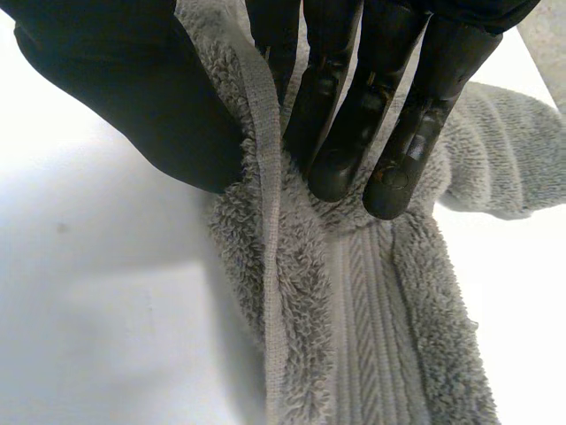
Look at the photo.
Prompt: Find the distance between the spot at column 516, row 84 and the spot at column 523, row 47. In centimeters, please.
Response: 12.1 centimeters.

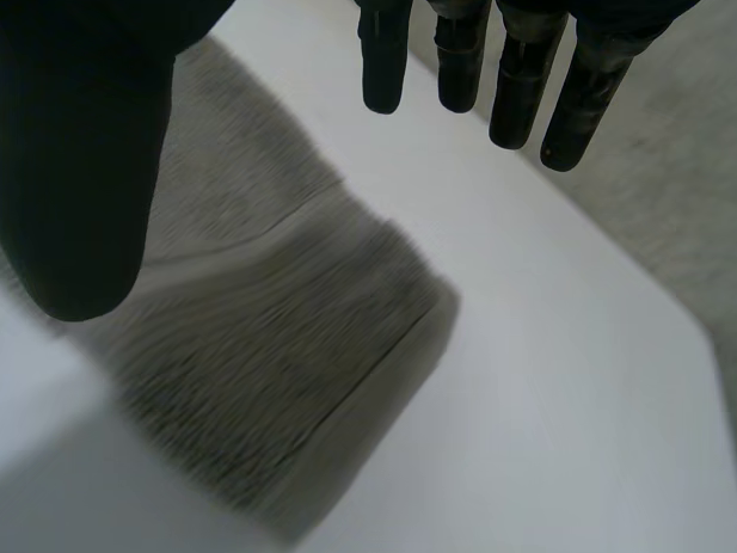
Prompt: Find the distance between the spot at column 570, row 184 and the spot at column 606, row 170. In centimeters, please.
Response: 4.7 centimeters.

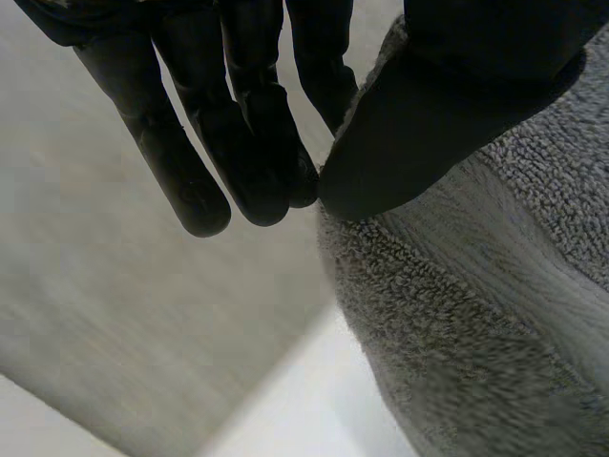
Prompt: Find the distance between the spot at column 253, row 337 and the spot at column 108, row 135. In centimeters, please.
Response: 38.0 centimeters.

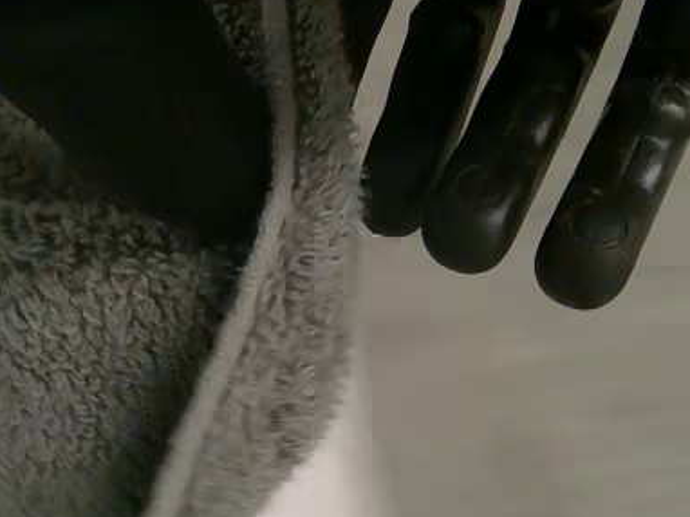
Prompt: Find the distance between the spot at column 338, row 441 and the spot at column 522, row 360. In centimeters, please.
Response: 17.2 centimeters.

